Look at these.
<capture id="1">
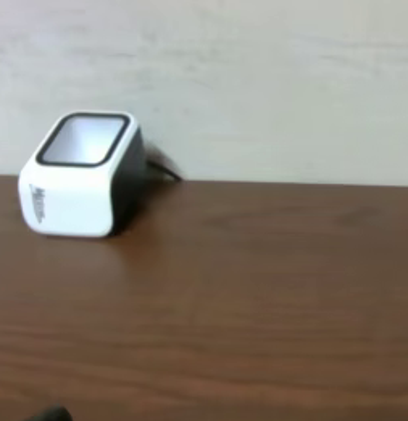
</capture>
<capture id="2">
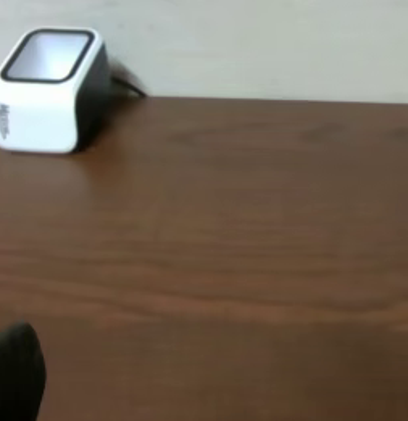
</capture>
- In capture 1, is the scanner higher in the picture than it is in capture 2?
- no
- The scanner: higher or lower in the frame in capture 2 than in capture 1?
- higher
